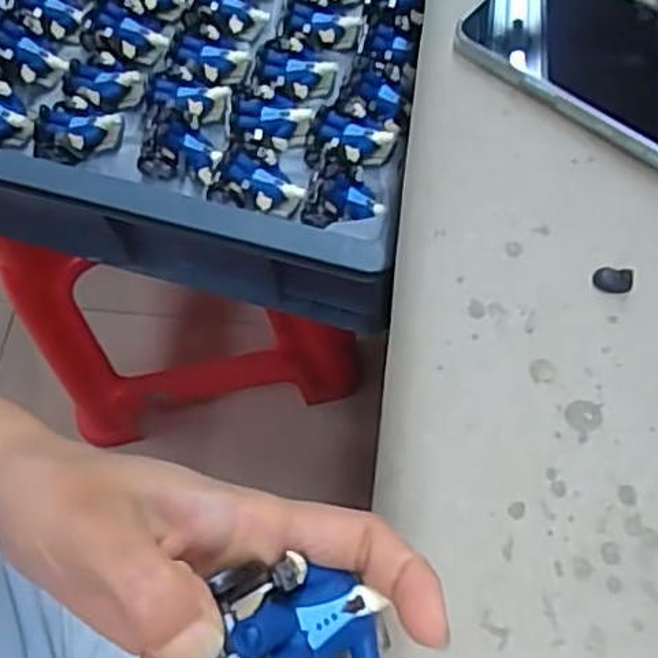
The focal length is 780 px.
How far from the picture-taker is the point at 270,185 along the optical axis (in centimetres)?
55.9

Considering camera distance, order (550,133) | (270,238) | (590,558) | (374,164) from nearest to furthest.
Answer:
(590,558), (550,133), (270,238), (374,164)

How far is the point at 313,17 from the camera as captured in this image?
631 mm

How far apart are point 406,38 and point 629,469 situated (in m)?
0.432

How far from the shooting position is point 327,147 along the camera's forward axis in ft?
1.894

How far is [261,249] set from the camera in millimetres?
492

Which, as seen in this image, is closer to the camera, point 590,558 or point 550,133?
point 590,558

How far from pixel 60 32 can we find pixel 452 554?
1.756 feet

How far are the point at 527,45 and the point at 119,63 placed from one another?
0.339m

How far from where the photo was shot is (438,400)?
0.315m

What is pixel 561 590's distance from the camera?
28.6 centimetres

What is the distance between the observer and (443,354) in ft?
1.057

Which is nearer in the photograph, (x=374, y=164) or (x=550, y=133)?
(x=550, y=133)

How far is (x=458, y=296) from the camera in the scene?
1.090 ft

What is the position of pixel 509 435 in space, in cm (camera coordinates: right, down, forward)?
(7.2, 4.2, 30.8)

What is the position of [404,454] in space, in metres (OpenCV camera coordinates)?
(0.030, 0.049, 0.307)

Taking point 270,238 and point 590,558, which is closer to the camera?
point 590,558

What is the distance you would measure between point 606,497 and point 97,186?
1.172 ft

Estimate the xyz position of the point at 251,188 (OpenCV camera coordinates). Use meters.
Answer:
(-0.054, -0.099, 0.547)

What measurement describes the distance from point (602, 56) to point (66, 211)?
0.405 meters

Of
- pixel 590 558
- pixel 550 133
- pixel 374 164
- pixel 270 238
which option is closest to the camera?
pixel 590 558

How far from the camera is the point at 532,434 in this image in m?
0.309

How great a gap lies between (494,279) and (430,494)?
9.8 cm
